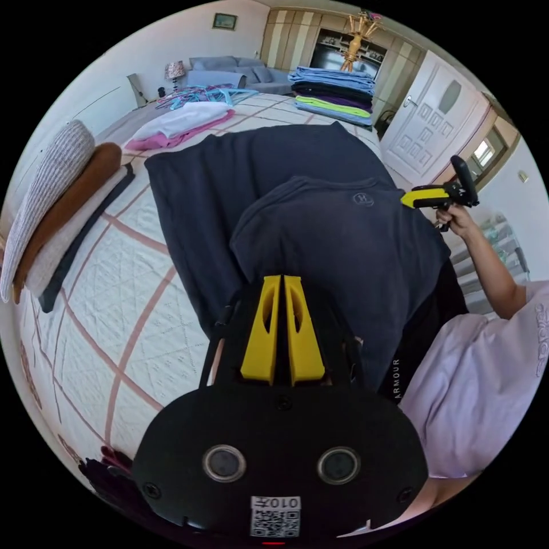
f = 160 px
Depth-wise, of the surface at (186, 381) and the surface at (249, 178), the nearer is the surface at (186, 381).
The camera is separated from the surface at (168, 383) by 174 mm.
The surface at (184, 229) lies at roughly 243 mm from the camera.
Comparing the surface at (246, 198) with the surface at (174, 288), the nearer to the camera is the surface at (174, 288).
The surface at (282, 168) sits 320 mm from the camera.
